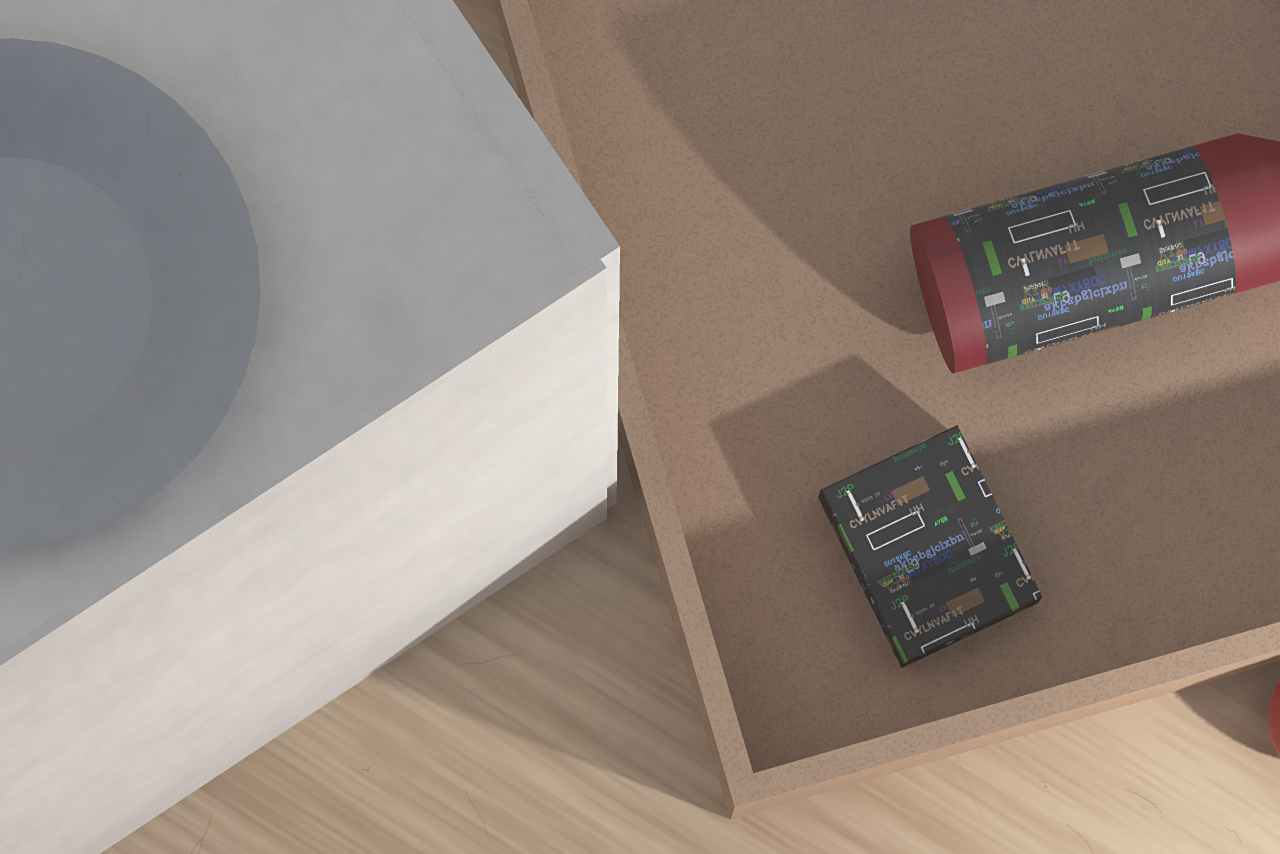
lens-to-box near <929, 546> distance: 2.18 m
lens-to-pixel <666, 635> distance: 2.20 m
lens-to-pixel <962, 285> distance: 2.16 m
